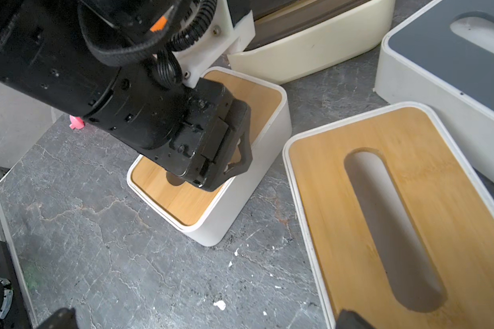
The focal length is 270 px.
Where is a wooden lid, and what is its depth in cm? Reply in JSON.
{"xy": [493, 320], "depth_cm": 15.9}
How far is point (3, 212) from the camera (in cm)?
48.1
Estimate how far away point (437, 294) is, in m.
0.176
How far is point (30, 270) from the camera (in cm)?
39.4
